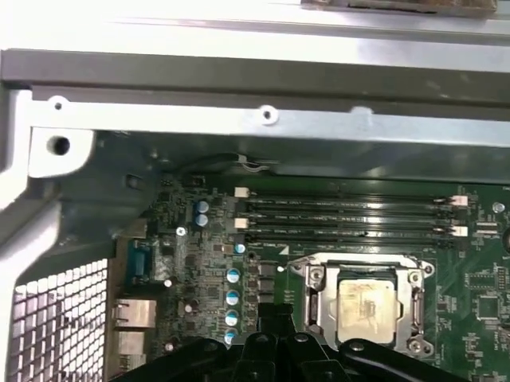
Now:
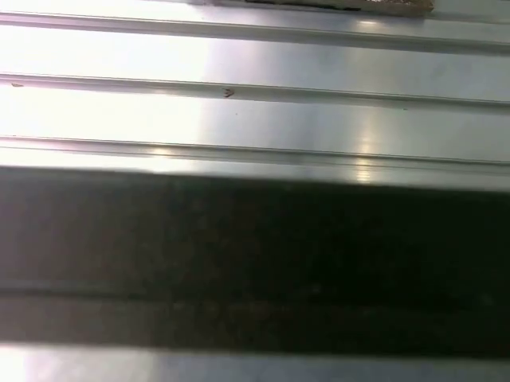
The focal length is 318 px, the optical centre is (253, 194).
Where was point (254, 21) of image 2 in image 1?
[356, 22]
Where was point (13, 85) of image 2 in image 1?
hidden
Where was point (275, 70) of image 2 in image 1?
[372, 60]
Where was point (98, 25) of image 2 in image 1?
[238, 26]
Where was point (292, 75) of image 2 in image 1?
[385, 64]
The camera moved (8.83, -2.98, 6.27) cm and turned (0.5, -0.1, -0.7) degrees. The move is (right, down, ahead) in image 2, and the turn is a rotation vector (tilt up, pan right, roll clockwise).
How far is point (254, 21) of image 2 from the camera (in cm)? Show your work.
Match in image 1: (356, 22)
Lens distortion: small
With the camera's turn undone = (356, 22) rotated by (-0.5, 0.1, 0.7) degrees = (358, 27)
Shift in x = 358 - 254 = 104 px
Pixels from centre = 358 - 253 = 105 px
Depth = (focal length * move right - pixels from centre * move ahead) / shift = (318 * 8.83 - 105 * 6.27) / 104 = (2807.94 - 658.35) / 104 = 2149.59 / 104 = 20.7 cm
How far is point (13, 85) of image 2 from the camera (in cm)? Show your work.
Match in image 1: hidden, so can't triangulate
Depth by eye ≈ 19.8 cm
